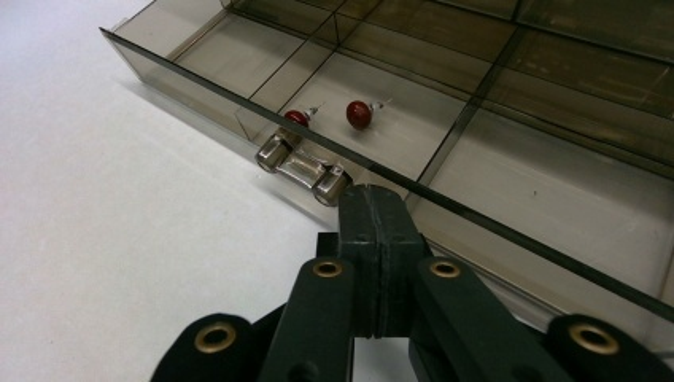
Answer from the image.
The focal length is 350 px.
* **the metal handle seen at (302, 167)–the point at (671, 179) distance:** 12.4 cm
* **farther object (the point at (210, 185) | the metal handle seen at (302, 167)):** The point at (210, 185)
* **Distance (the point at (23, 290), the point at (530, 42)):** 19.3 cm
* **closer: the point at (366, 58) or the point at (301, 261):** The point at (301, 261)
